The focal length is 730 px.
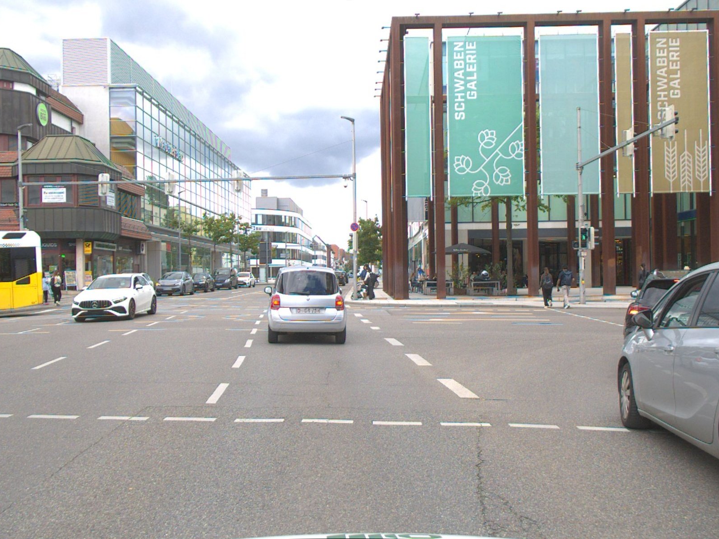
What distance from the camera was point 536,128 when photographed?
39.5 meters

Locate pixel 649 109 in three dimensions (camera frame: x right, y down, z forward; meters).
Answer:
(13.72, -7.19, 34.52)

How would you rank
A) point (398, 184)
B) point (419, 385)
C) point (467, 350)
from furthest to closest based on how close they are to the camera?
point (398, 184) > point (467, 350) > point (419, 385)

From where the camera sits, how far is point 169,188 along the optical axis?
35128mm

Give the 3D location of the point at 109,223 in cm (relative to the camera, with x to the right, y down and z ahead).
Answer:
(-1518, -265, 4373)

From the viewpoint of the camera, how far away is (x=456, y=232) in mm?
49655

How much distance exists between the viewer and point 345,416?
7.57 meters

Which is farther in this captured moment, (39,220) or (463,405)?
(39,220)

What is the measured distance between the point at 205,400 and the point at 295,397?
1.06 meters

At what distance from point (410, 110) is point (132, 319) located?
17.6m

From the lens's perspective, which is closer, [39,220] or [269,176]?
[269,176]

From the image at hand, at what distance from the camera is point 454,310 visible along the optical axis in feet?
88.8

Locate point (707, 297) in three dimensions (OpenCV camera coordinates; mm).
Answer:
(2826, 217, 5938)

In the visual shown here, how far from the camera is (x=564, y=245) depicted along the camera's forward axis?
198ft

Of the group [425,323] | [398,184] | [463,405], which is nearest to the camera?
[463,405]

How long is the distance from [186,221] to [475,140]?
3729 cm

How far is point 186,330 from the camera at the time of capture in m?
17.7

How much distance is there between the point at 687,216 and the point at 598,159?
1387 centimetres

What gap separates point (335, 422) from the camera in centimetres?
710

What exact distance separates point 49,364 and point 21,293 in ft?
63.4

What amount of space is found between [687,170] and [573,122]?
5837 millimetres

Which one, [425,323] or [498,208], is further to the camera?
[498,208]

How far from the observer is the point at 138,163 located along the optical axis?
61.8 meters
